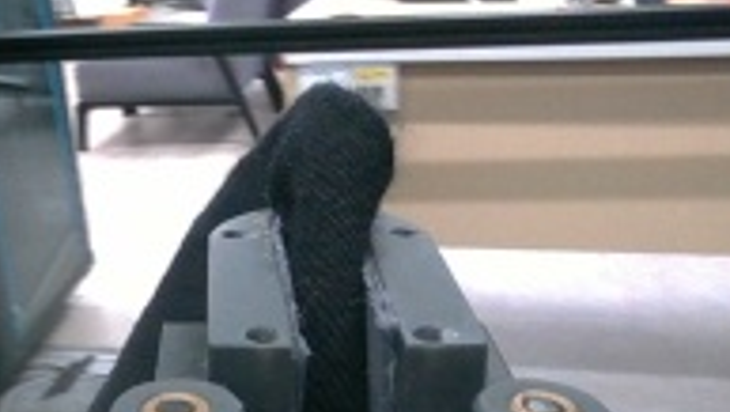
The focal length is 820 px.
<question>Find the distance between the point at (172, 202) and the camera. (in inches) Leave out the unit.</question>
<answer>104.2</answer>
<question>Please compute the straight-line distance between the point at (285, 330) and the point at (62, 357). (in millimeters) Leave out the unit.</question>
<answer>1814</answer>
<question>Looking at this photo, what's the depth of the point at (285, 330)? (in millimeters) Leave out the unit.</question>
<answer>84</answer>
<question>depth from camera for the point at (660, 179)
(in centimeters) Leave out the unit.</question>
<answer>145.9</answer>
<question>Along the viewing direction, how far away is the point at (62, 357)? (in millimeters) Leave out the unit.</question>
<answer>1740</answer>
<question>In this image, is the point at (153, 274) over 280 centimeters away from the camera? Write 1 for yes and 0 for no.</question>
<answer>0</answer>
